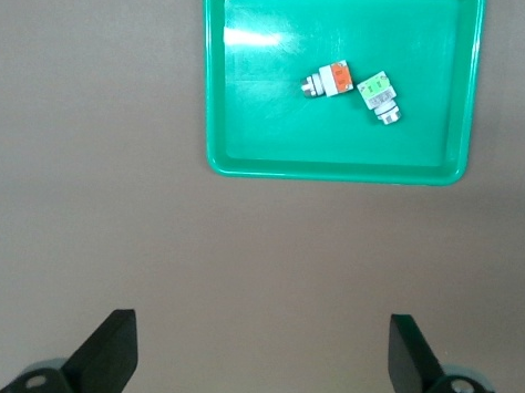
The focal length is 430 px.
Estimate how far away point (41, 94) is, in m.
0.597
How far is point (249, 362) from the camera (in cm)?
67.1
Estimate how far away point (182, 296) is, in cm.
65.3
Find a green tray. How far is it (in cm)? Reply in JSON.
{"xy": [276, 28], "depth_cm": 54.9}
